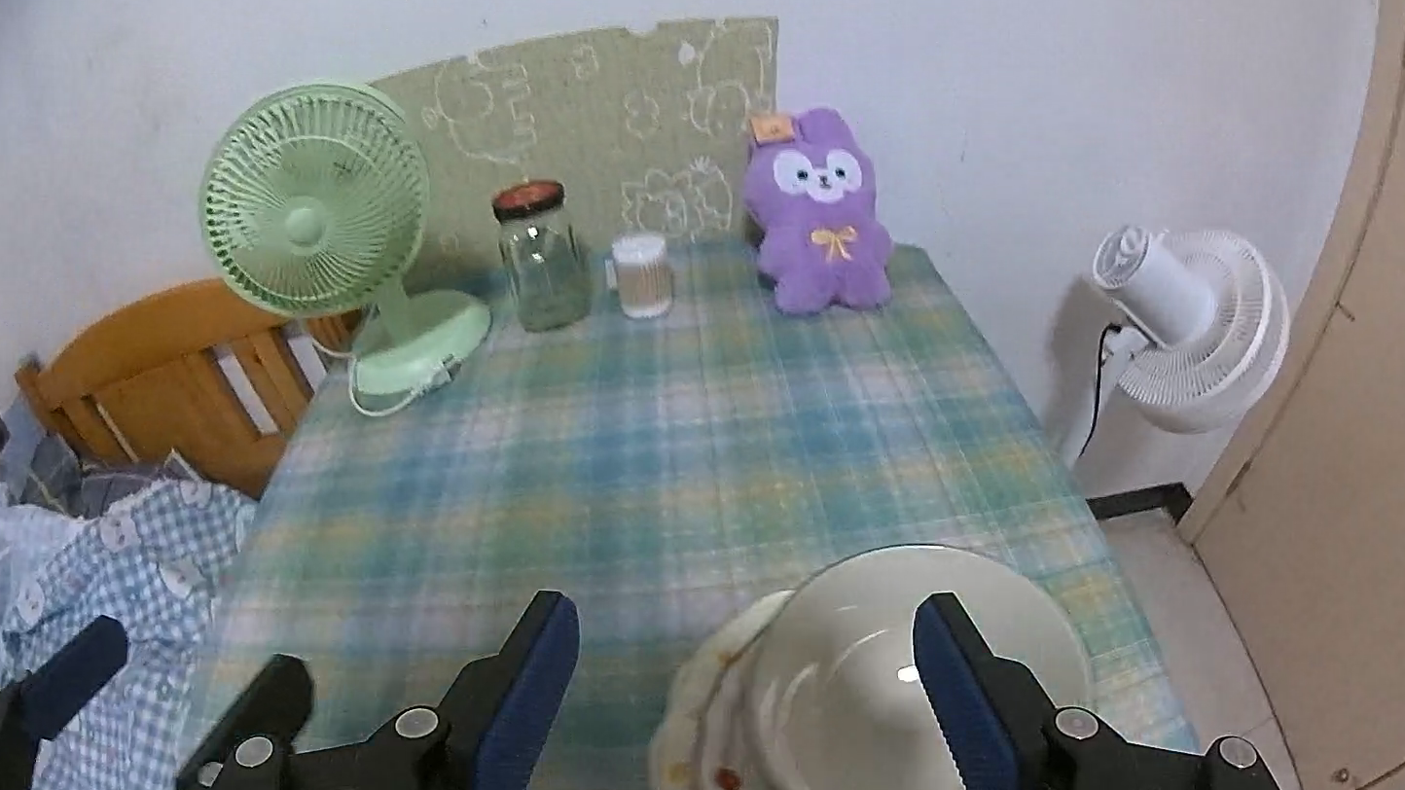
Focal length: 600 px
<question>How far is the cream bowl from where the picture was taken?</question>
<answer>194 millimetres</answer>
<question>nearer the camera? the small cup or the plaid table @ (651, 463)</question>
<answer>The plaid table</answer>
<question>Is the width of the small cup above 37 millimetres? (yes/no)</question>
<answer>Yes</answer>
<question>Tell me how far into the scene the white fan @ (1187, 327) sits, measured from the camera.</question>
<answer>575 millimetres</answer>
<question>Can you tell me whether the purple plush toy or the green fan @ (319, 207) is closer to the camera?</question>
<answer>The green fan</answer>
